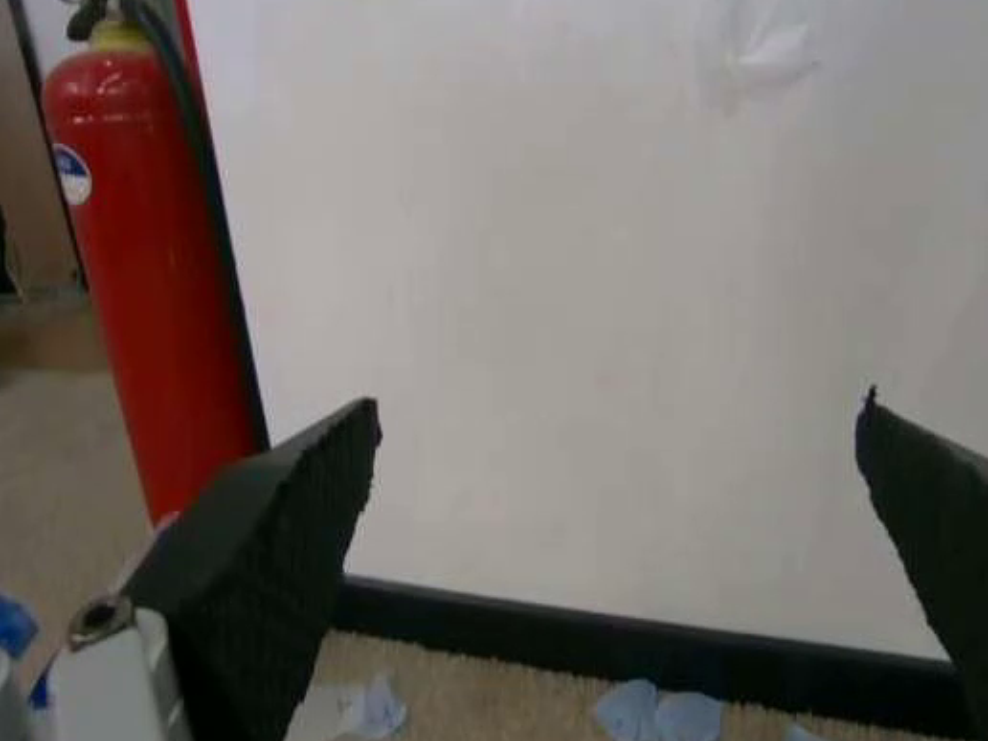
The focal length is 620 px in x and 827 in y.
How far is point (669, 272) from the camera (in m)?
0.446
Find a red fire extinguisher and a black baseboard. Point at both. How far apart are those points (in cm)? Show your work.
Red fire extinguisher: at (138, 198), depth ~ 52.1 cm
Black baseboard: at (897, 692), depth ~ 47.5 cm
Gap across the image ~ 68.2 cm
Depth gap = 52.1 - 47.5 = 4.6 cm
Straight-line distance = sqrt(gap across the image**2 + depth gap**2) = sqrt(68.2**2 + 4.6**2) = 68.4 cm
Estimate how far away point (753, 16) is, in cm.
38.9
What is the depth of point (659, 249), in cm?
44.4
